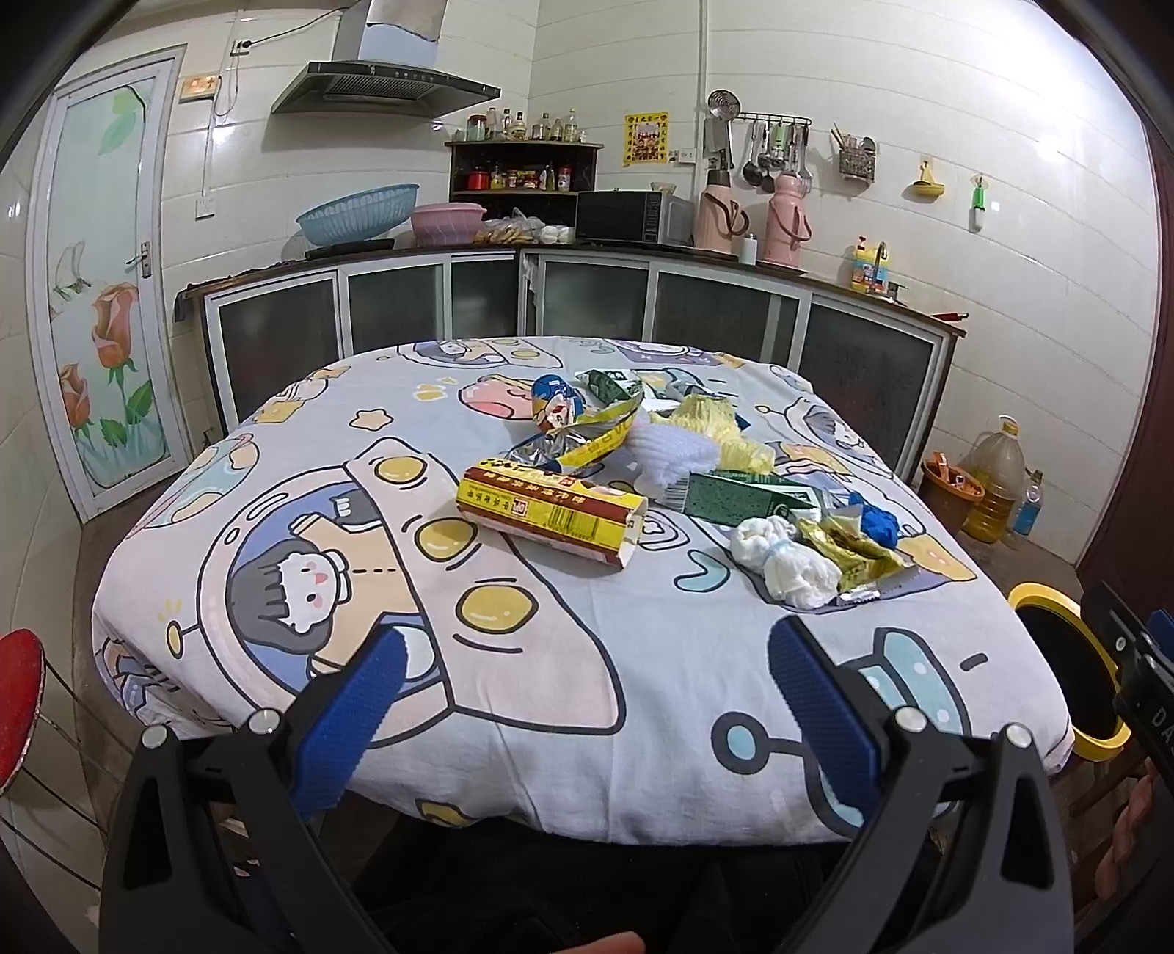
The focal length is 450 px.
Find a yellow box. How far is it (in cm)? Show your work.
Position in the image: (551, 511)
Endpoints: (539, 541), (561, 473)
Size in pixels = sqrt((561 - 539)^2 + (541 - 473)^2) = 71 px
Real size: about 4.7 cm
Distance from the camera = focal length * real size / size in pixels = 450 * 4.7 / 71 = 29.8 cm
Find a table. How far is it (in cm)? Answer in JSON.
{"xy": [661, 705], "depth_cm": 20.1}
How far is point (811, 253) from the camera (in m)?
1.57
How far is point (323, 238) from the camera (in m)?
1.32
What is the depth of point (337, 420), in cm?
45.3
